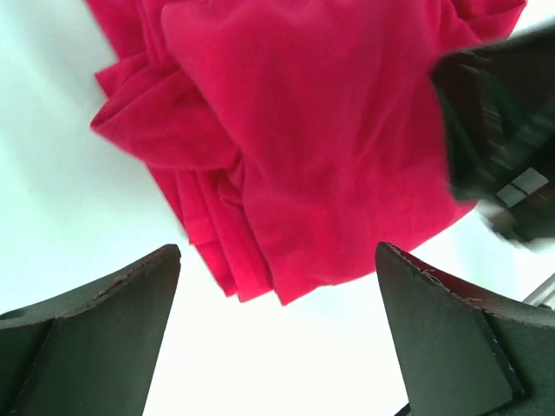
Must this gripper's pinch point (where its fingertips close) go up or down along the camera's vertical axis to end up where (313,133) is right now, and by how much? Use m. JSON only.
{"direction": "up", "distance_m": 0.056}

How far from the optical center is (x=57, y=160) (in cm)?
19.2

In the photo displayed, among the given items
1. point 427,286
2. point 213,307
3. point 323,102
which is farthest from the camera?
point 213,307

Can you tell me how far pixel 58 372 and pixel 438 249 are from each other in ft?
1.089

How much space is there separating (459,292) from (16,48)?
0.755 feet

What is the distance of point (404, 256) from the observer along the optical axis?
122 millimetres

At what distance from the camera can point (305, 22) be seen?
149 millimetres

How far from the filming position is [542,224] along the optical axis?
9.9 cm

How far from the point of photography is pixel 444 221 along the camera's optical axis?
0.213 m

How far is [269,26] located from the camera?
147 mm

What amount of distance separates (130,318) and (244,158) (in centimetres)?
10.6

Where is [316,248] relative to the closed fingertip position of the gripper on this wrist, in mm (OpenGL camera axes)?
(25, -6, -59)

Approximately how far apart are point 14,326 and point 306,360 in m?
0.263

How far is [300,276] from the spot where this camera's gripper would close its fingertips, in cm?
7.8

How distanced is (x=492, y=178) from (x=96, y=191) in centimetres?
20.3

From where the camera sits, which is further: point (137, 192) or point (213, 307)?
point (213, 307)

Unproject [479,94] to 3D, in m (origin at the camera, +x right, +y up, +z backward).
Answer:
(0.076, 0.044, -0.126)

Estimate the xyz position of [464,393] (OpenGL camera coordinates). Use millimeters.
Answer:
(44, -43, -79)

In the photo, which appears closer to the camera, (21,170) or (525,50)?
(525,50)

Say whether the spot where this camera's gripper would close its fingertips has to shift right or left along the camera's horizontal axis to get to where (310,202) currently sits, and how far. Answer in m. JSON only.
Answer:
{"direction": "right", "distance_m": 0.020}

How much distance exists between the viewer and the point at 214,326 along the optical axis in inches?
9.81

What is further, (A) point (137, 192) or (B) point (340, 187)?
(A) point (137, 192)

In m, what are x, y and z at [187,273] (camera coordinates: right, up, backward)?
(-0.063, -0.044, -0.234)

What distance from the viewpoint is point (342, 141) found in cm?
17.4

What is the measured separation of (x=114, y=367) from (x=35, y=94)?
6.48 inches

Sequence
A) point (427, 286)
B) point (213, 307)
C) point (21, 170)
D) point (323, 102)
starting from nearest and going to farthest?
point (427, 286), point (323, 102), point (21, 170), point (213, 307)

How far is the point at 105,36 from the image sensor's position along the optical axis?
189mm
